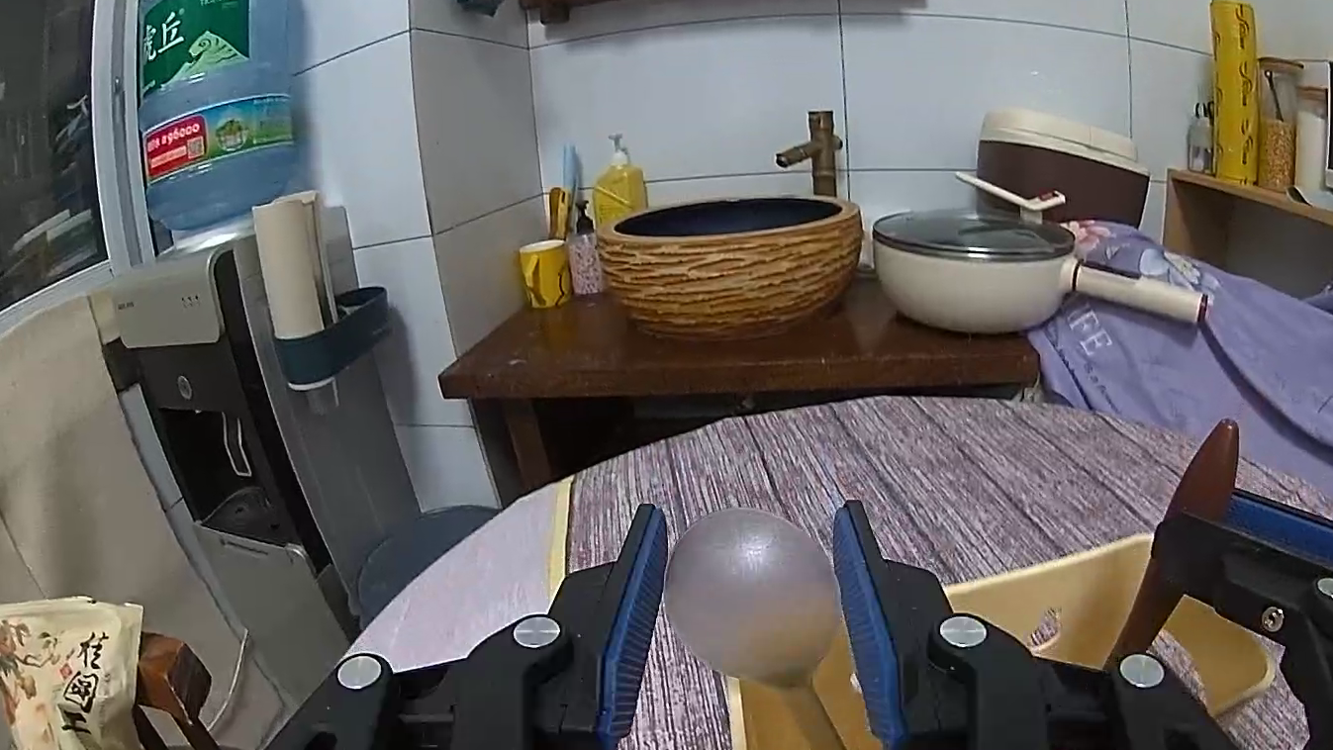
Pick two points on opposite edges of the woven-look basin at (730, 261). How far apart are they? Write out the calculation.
True size ≈ 33.7 cm
Opposite edges: (604, 275), (858, 262)
Apparent size = √((858 - 604)² + (275 - 262)²) = 254 px
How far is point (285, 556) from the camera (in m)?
0.627
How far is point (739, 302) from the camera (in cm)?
73.1
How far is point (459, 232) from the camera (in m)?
0.811
